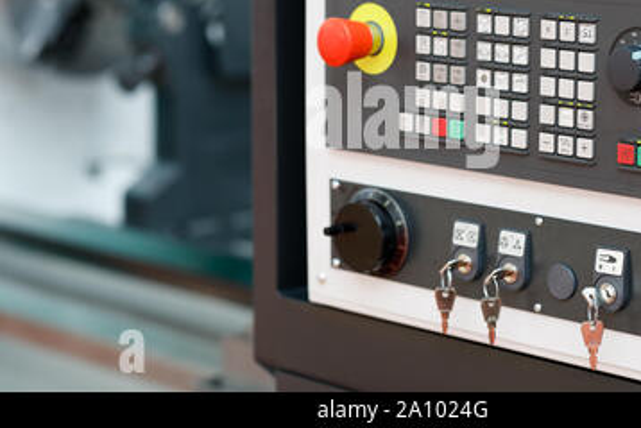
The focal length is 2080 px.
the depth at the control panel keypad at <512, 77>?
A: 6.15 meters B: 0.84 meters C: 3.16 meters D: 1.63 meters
D
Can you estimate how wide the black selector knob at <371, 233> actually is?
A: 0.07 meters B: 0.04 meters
A
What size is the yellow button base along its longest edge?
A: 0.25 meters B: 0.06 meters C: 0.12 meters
B
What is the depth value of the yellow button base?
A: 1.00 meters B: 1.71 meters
B
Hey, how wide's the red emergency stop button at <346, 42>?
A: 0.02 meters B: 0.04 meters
B
